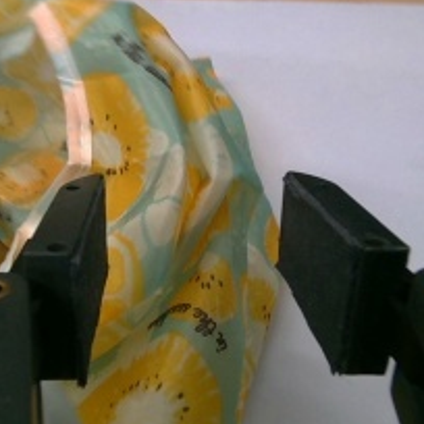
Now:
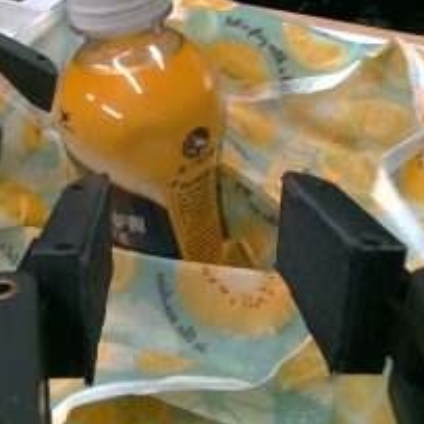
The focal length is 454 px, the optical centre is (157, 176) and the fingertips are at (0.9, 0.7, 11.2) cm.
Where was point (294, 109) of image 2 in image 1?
[26, 78]
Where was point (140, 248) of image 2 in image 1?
out of view
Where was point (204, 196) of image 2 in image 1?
out of view
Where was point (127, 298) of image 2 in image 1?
out of view
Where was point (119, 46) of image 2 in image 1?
out of view
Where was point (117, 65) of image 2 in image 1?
out of view
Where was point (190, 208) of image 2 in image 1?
out of view
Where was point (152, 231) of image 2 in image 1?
out of view
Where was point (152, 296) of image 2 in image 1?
out of view
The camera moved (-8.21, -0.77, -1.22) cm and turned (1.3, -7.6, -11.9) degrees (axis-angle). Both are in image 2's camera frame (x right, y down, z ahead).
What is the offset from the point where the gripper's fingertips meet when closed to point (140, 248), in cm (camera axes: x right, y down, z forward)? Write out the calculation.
Match in image 1: out of view, so can't triangulate
Depth ≈ 17.6 cm
Right of the camera = (x − centre x) × depth / focal length = (140 − 157) × 17.6 / 454 = -0.7 cm
Down from the camera = (y − centre y) × depth / focal length = (248 − 176) × 17.6 / 454 = 2.8 cm
From the fingertips = (right, down, depth) − fingertips = (-0.7, 2.8, 17.6) − (0.9, 0.7, 11.2) = (-1.6, 2.1, 6.4) cm
Between the fingers? no
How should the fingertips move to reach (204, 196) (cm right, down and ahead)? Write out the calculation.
Match in image 1: out of view, so can't triangulate
Depth ≈ 16.5 cm
Right of the camera = (x − centre x) × depth / focal length = (204 − 157) × 16.5 / 454 = 1.7 cm
Down from the camera = (y − centre y) × depth / focal length = (196 − 176) × 16.5 / 454 = 0.7 cm
From the fingertips = (right, down, depth) − fingertips = (1.7, 0.7, 16.5) − (0.9, 0.7, 11.2) = (0.8, 0.0, 5.3) cm
Between the fingers? no
